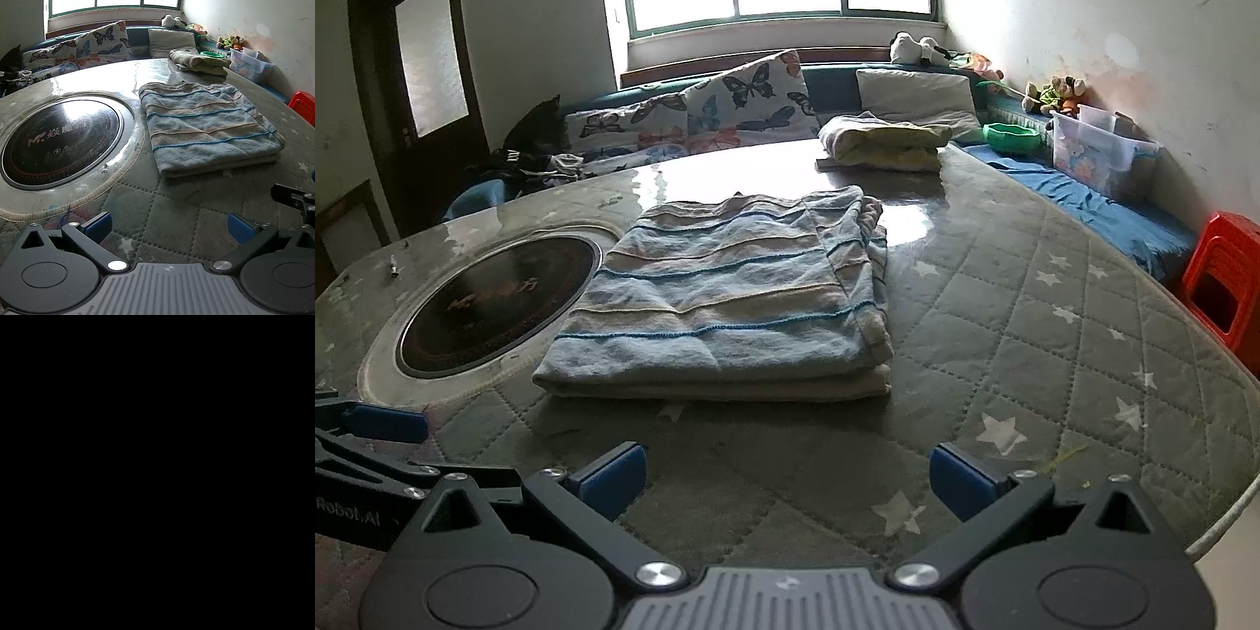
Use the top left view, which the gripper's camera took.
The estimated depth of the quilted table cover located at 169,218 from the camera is 0.18 m.
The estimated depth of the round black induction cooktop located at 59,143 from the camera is 0.26 m.
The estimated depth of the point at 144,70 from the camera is 0.50 m.
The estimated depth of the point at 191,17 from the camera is 2.19 m.
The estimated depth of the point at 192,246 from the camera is 0.16 m.
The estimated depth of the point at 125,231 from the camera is 0.17 m.
